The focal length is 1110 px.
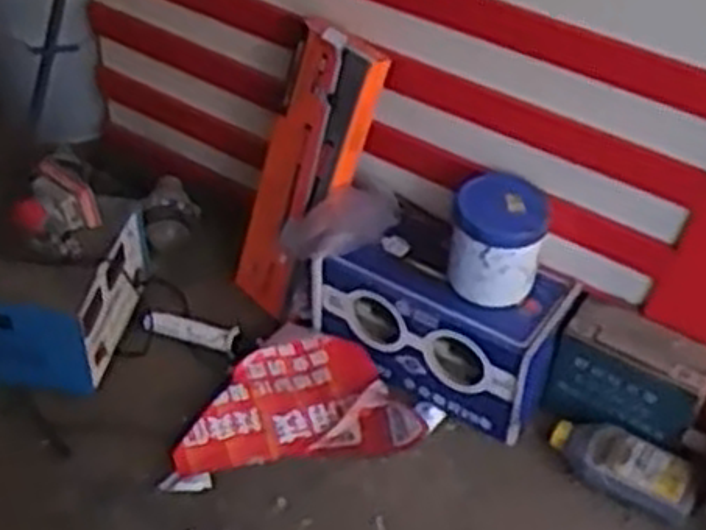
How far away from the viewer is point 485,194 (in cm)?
143.7

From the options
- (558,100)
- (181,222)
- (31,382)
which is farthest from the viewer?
(181,222)

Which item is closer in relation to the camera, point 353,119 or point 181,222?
point 353,119

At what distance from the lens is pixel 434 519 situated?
56.67 inches

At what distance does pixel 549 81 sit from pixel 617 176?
0.143 meters

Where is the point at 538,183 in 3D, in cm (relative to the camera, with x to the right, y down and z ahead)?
(23.7, -10.5, 143.4)

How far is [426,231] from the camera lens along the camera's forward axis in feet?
5.100

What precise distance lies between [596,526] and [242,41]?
842mm

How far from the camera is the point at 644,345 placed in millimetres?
1437

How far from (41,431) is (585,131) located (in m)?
0.807

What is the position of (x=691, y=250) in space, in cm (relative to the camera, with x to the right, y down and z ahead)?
(40.9, -1.8, 137.2)

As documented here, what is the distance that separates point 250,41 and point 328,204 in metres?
0.286

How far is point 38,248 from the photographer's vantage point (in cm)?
148.7

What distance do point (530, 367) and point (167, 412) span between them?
0.497 m

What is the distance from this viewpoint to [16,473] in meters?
1.412

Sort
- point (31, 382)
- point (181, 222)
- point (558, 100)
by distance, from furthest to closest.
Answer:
1. point (181, 222)
2. point (31, 382)
3. point (558, 100)

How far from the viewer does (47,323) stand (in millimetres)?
1445

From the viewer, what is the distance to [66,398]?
1.537 meters

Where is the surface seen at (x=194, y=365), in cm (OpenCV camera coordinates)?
(-22.9, 14.5, 159.2)

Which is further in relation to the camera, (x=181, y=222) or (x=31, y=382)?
(x=181, y=222)

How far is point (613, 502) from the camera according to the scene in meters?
1.465

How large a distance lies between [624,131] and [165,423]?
713 mm

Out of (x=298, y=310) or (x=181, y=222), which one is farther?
(x=181, y=222)
